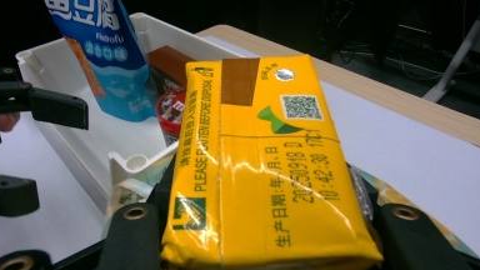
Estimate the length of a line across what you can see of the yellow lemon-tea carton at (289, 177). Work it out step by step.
True size ≈ 5.4 cm
Edges: (173, 177), (358, 177)
Size in pixels = 358 − 173 = 185 px
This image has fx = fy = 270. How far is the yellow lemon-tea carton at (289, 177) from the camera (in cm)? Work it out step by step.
Distance from the camera = focal length × true size / size in pixels = 270 × 5.4 / 185 = 7.9 cm
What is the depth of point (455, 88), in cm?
146.7
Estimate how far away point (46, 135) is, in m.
0.356
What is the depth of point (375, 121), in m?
0.354
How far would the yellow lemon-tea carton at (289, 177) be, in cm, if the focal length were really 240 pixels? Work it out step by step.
Distance from the camera = focal length × true size / size in pixels = 240 × 5.4 / 185 = 7.0 cm
